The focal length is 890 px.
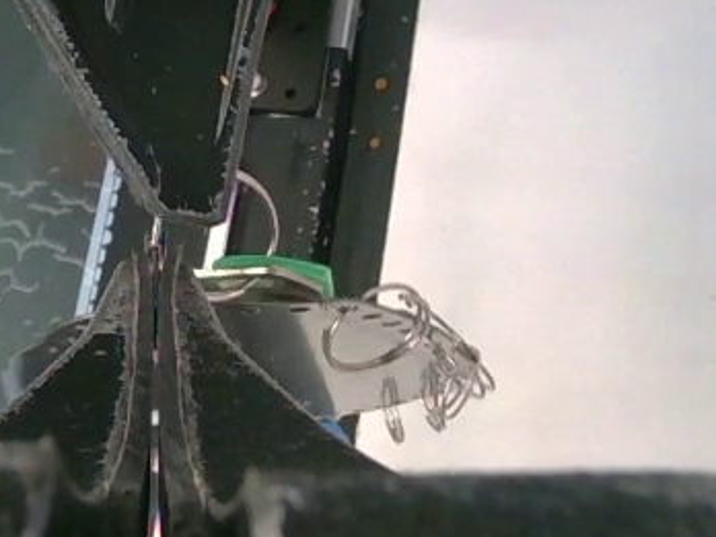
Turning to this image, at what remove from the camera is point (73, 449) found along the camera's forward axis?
73 millimetres

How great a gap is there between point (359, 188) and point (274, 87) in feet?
0.24

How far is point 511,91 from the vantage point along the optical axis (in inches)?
19.17

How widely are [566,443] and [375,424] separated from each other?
0.289 feet

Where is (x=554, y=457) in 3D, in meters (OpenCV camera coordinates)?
(0.087, 0.087, 0.452)

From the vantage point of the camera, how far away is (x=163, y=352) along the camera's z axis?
0.10 meters

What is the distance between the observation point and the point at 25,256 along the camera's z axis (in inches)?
19.56

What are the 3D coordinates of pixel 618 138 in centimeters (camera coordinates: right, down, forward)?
(12.7, -6.6, 47.6)

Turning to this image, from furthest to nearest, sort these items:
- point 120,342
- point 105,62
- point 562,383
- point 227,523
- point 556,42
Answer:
point 556,42
point 562,383
point 105,62
point 120,342
point 227,523

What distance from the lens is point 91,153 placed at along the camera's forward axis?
50.4 centimetres

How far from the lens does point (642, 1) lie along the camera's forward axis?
488 mm

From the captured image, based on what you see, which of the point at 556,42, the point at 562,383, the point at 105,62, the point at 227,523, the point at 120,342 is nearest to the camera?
the point at 227,523

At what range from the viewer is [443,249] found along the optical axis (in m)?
0.48

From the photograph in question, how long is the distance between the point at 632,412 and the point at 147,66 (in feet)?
1.20

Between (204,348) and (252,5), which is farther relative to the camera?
(252,5)

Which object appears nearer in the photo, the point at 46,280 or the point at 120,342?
the point at 120,342

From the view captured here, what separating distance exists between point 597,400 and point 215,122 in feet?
1.16

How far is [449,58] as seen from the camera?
495 mm

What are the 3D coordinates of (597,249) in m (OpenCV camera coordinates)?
(0.113, -0.010, 0.467)

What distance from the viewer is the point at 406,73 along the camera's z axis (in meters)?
0.50

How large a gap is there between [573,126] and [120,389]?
0.42 metres

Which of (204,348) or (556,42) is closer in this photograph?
(204,348)
